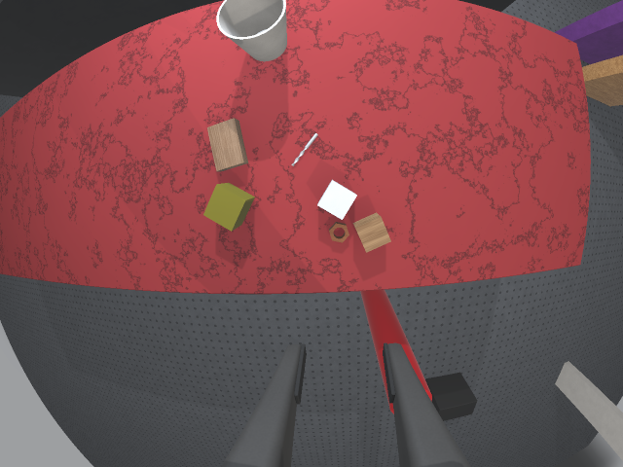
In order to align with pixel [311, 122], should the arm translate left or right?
left

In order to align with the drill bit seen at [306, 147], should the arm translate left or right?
left

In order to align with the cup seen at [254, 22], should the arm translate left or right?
left

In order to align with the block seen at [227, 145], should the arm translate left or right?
left

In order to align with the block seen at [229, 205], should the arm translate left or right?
left

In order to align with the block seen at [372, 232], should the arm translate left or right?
right

